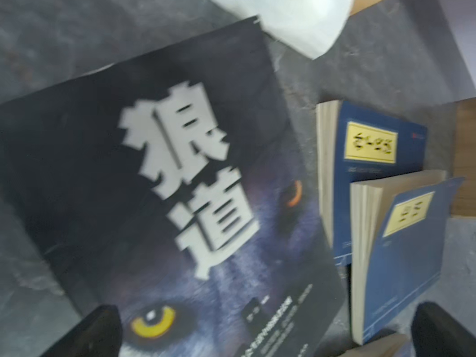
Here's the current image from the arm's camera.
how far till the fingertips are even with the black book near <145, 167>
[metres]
Roughly 0.068 m ahead of the tips.
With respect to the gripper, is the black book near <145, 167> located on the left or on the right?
Going by the photo, left.
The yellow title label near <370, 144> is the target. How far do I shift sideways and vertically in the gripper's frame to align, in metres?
Move 0.107 m to the right and 0.035 m down.
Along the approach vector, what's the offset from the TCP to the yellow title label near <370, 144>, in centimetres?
Looks like 19.5 cm.
